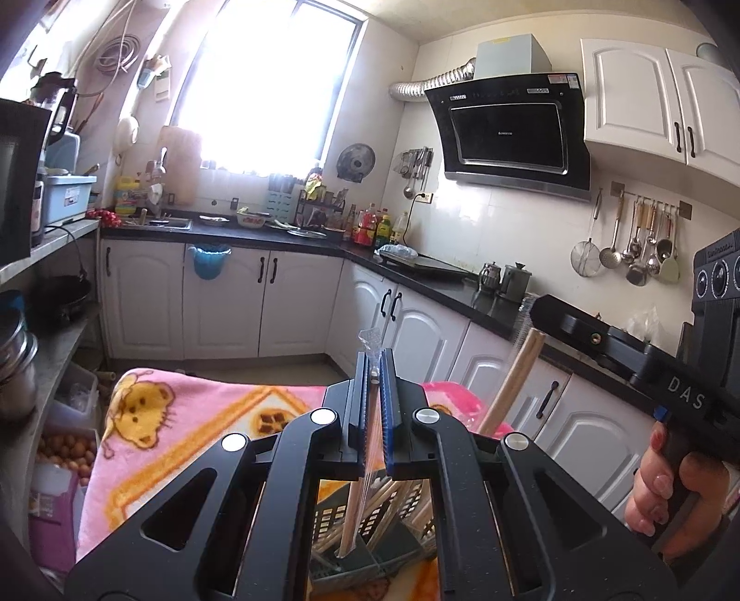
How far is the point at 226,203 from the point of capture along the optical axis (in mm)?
1557

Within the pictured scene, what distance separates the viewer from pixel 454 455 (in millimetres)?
61

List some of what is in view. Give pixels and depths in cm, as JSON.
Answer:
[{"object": "black range hood", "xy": [509, 134], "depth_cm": 110.9}]

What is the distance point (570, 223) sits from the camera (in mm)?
1065

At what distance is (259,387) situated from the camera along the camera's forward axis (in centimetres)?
53.1

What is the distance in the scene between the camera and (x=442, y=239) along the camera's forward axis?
67.32 inches

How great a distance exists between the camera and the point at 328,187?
1.89m

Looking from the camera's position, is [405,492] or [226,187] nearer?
[405,492]

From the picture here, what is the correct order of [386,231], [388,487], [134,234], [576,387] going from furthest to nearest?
[386,231] → [134,234] → [576,387] → [388,487]

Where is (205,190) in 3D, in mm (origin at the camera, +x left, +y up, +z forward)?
(1008, 644, 1464)

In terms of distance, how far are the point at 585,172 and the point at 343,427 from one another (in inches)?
53.50

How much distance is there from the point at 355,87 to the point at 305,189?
922 millimetres

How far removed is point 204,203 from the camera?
4.855ft

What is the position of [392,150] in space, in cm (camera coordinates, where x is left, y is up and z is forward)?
(-18.3, 114.1, 205.7)

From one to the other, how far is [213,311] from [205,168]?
36.57 inches

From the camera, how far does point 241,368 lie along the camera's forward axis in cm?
138.2

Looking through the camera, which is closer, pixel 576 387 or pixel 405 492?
pixel 405 492

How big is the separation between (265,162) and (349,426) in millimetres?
1948
